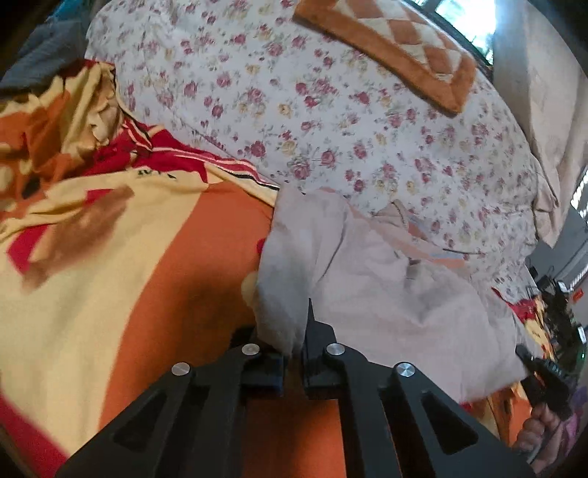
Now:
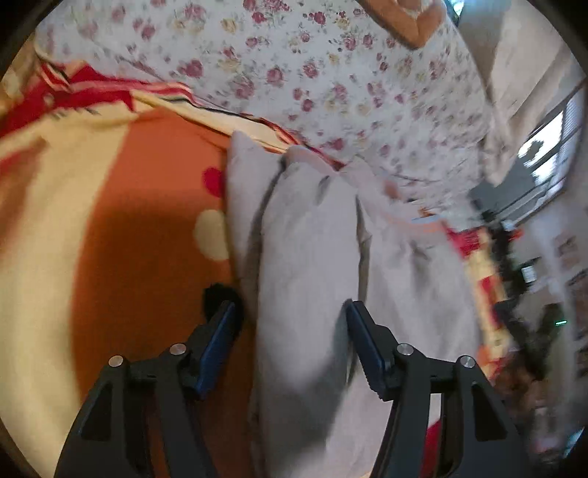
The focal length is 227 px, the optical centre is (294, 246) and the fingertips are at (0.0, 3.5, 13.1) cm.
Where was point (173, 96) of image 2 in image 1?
[240, 173]
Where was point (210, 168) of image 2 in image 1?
[264, 239]
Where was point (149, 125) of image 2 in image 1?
[219, 196]
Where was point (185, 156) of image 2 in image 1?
[245, 226]
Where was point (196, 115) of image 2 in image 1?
[258, 192]
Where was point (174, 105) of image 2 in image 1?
[240, 181]
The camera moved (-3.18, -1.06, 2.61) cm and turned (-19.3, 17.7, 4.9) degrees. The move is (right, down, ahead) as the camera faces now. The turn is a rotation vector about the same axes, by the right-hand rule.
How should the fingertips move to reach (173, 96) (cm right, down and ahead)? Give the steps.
In image 1: (240, 173)
Lens distortion: too large to triangulate
Depth ≈ 19.3 cm
Right of the camera ≈ -14.0 cm
Down from the camera ≈ -17.4 cm
Offset = (right, down, depth) - fingertips = (-14.0, -17.4, 19.3) - (0.0, 3.5, 13.1) = (-14.0, -20.9, 6.2) cm
Between the fingers? no
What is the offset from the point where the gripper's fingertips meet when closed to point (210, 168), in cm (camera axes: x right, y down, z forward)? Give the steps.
In image 1: (264, 239)
Lens distortion: too large to triangulate
Depth ≈ 17.2 cm
Right of the camera ≈ -6.9 cm
Down from the camera ≈ -6.5 cm
Offset = (right, down, depth) - fingertips = (-6.9, -6.5, 17.2) - (0.0, 3.5, 13.1) = (-6.9, -10.0, 4.1) cm
Between the fingers? no
